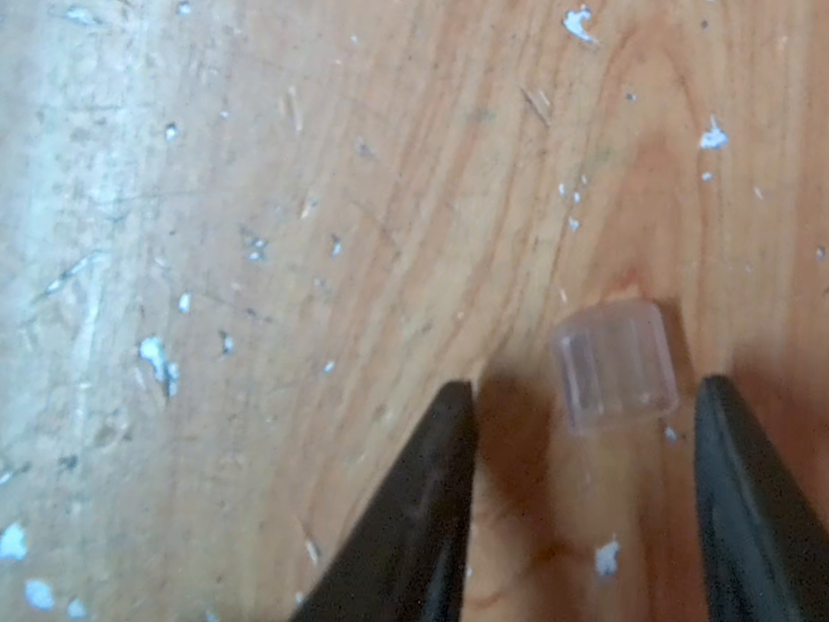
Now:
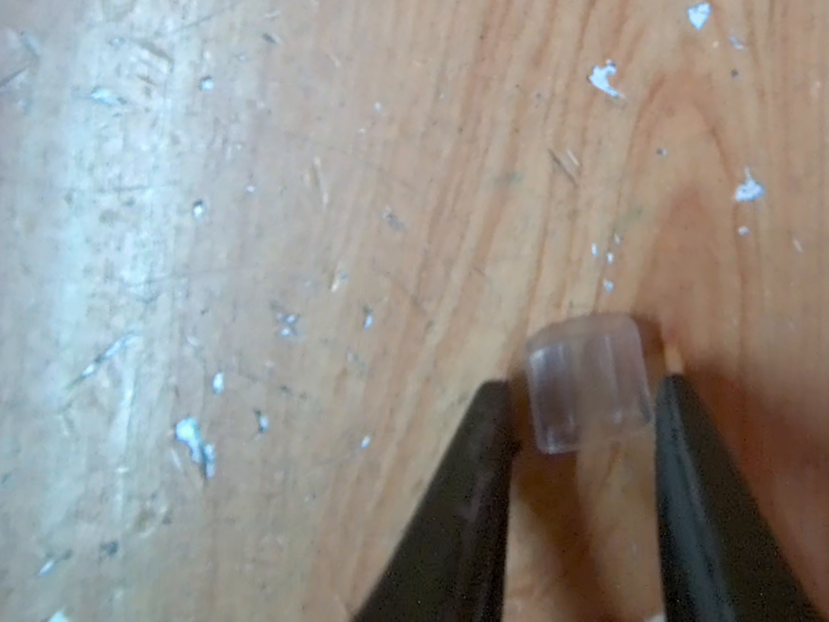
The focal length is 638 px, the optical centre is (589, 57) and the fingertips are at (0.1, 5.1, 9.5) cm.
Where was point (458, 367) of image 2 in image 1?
[423, 297]
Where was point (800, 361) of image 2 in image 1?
[755, 303]
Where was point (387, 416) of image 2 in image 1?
[352, 342]
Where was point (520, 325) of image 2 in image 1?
[486, 259]
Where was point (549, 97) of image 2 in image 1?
[523, 38]
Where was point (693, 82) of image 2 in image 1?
[665, 31]
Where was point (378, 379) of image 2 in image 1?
[344, 306]
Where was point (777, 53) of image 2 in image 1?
[746, 7]
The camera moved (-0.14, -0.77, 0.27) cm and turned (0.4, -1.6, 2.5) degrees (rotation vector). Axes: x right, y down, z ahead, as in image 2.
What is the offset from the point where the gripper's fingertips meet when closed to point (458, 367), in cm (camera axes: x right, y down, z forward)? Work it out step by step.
Same point in image 1: (423, 297)
Lens distortion: small
With the camera's turn undone = (423, 297) rotated by (-0.4, 1.6, -2.5) degrees = (452, 307)
Parallax in y = 307 − 367 = -60 px
Pixels from centre = 307 − 57 = 250 px
Depth = (focal length × move down − pixels from centre × move ahead) / parallax = (638 × (-0.77) − 250 × 0.27) / (-60) = (-491.26 − 67.5) / (-60) = -558.76 / (-60) = 9.3 cm
Right of the camera ≈ -1.9 cm
Down from the camera ≈ 4.2 cm
From the fingertips = (right, down, depth) − fingertips = (-1.9, 4.2, 9.3) − (0.1, 5.1, 9.5) = (-2.0, -0.9, -0.2) cm
Would closing now pinch that exact spot? yes
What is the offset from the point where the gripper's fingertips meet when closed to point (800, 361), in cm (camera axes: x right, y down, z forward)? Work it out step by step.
Same point in image 1: (755, 303)
Lens distortion: small
With the camera's turn undone = (755, 303) rotated by (-0.4, 1.6, -2.5) degrees = (785, 302)
Parallax in y = 302 − 361 = -59 px
Pixels from centre = 302 − 57 = 245 px
Depth = (focal length × move down − pixels from centre × move ahead) / parallax = (638 × (-0.77) − 245 × 0.27) / (-59) = (-491.26 − 66.15) / (-59) = -557.41 / (-59) = 9.4 cm
Right of the camera ≈ 3.1 cm
Down from the camera ≈ 4.2 cm
From the fingertips = (right, down, depth) − fingertips = (3.1, 4.2, 9.4) − (0.1, 5.1, 9.5) = (3.0, -0.9, -0.1) cm
Would closing now pinch that exact spot? maybe
